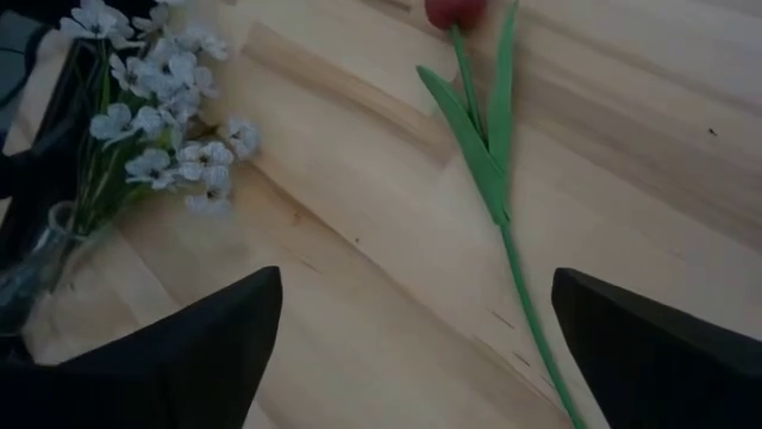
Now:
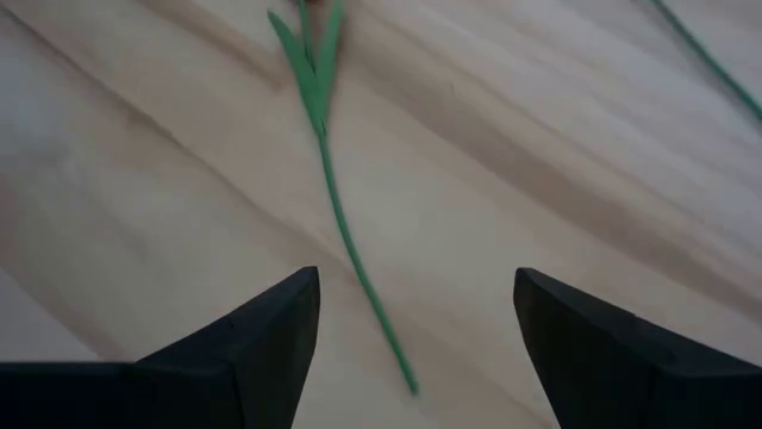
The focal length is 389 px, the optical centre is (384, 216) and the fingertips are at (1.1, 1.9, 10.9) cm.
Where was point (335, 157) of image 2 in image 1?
[523, 253]
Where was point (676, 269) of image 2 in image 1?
out of view
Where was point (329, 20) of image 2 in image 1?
[497, 56]
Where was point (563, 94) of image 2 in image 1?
out of view
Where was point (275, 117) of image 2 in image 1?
[443, 200]
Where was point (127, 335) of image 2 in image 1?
out of view
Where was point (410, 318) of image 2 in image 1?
out of view
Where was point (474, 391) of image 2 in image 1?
out of view
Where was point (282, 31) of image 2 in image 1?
[435, 87]
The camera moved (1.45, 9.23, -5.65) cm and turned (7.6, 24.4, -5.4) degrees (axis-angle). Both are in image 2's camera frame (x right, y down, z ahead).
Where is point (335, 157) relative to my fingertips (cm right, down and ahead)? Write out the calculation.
Same point in image 1: (523, 253)
Lens distortion: small
Without the rotation = (523, 253) rotated by (-7.6, -24.4, 5.4) degrees = (347, 308)
Parallax in y = 308 - 157 = 151 px
Pixels from centre = 308 - 216 = 92 px
Depth = (focal length * move down - pixels from centre * move ahead) / parallax = (389 * 9.23 - 92 * (-5.65)) / 151 = (3590.47 - (-519.8)) / 151 = 4110.27 / 151 = 27.2 cm
Right of the camera = (x - centre x) * depth / focal length = (335 - 384) * 27.2 / 389 = -3.4 cm
Down from the camera = (y - centre y) * depth / focal length = (157 - 216) * 27.2 / 389 = -4.1 cm
From the fingertips = (right, down, depth) - fingertips = (-3.4, -4.1, 27.2) - (1.1, 1.9, 10.9) = (-4.5, -6.0, 16.3) cm
Between the fingers? no
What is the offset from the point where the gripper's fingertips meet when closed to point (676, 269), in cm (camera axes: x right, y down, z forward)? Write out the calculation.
Same point in image 1: out of view, so can't triangulate
Depth by eye ~ 24.9 cm
Right of the camera ~ 19.0 cm
Down from the camera ~ 3.5 cm
From the fingertips = (right, down, depth) - fingertips = (19.0, 3.5, 24.9) - (1.1, 1.9, 10.9) = (17.9, 1.6, 14.0) cm
Between the fingers? no
